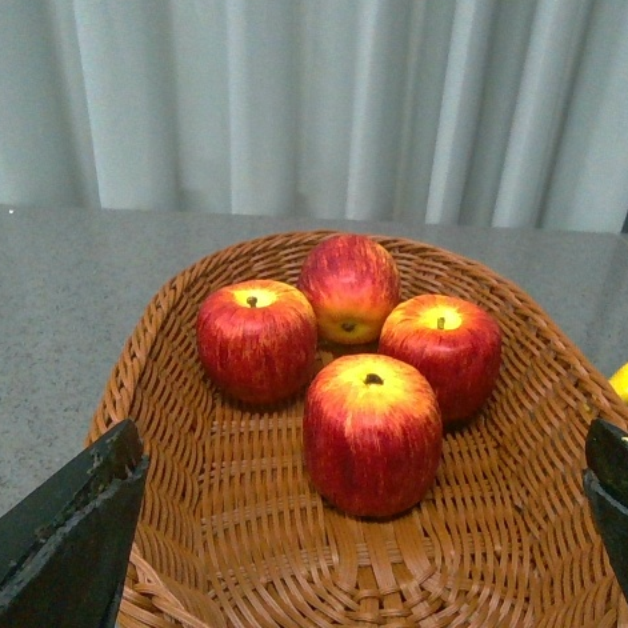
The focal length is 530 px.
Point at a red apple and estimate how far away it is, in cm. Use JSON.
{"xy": [444, 335], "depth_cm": 28.2}
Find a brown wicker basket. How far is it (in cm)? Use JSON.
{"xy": [240, 547], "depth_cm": 23.8}
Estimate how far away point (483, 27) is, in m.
0.551
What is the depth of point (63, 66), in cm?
62.9
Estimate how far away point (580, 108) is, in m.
0.607
